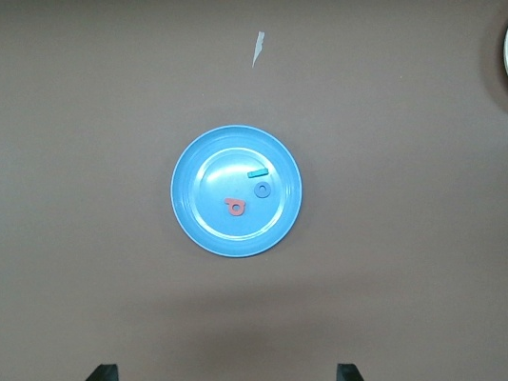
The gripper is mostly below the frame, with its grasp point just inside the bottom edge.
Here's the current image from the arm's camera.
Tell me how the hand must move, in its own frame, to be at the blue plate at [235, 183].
left 1.6 cm, up 10.2 cm and forward 41.9 cm
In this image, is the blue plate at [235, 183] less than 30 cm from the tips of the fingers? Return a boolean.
false
